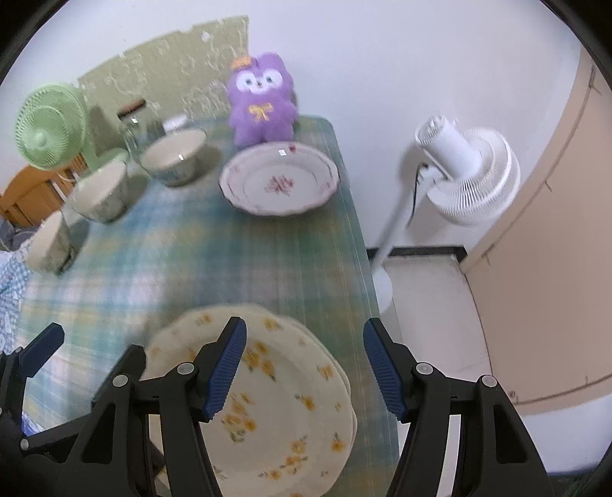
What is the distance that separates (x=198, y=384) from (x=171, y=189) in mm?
390

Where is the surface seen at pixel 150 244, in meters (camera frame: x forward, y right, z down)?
(0.292, -0.226, -0.025)

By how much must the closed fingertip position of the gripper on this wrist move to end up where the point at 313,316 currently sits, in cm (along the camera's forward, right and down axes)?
(11.8, 0.8, 2.1)

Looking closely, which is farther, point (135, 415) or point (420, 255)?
point (420, 255)

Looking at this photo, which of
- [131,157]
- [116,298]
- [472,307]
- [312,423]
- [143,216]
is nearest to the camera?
[312,423]

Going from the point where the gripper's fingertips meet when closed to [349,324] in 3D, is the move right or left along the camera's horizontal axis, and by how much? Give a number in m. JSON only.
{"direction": "right", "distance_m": 0.047}

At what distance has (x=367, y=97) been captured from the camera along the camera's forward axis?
0.465m

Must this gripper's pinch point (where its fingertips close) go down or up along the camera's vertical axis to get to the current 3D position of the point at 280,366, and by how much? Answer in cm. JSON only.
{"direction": "down", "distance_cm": 5.3}

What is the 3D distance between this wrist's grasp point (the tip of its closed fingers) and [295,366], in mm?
71

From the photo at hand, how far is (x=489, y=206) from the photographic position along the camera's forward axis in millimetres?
383

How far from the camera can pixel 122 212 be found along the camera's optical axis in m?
0.329

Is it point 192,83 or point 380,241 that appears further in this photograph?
point 380,241

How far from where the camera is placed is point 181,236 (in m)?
0.300

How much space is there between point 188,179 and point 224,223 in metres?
0.145

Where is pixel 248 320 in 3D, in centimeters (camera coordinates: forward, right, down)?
(20.1, -4.9, 5.2)

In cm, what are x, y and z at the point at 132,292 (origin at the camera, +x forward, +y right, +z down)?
(25.1, -23.0, 4.1)

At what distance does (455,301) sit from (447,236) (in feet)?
1.089

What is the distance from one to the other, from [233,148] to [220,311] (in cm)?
35.4

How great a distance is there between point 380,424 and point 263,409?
0.116 meters

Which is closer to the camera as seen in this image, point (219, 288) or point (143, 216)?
point (219, 288)

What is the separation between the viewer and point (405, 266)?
112.5 centimetres

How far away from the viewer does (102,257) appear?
278 mm

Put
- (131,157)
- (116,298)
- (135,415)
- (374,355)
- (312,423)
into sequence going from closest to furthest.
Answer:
(135,415), (374,355), (312,423), (116,298), (131,157)

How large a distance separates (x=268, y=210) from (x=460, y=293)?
3.855 ft

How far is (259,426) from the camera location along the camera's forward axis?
172 mm

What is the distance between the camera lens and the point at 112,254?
28.2cm

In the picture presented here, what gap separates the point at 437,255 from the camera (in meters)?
1.160
